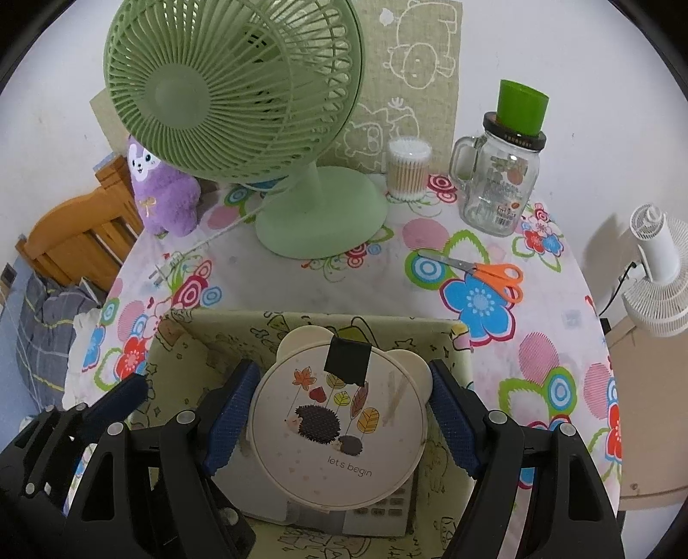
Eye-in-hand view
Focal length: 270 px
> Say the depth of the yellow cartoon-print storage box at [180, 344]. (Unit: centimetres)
16.1 centimetres
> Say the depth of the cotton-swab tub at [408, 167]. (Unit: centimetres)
28.9 centimetres
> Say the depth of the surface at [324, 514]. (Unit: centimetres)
14.9 centimetres
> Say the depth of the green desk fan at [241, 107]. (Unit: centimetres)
11.7 centimetres
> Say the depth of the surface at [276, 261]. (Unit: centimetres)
29.8 centimetres
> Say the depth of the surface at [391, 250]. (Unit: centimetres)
28.8 centimetres
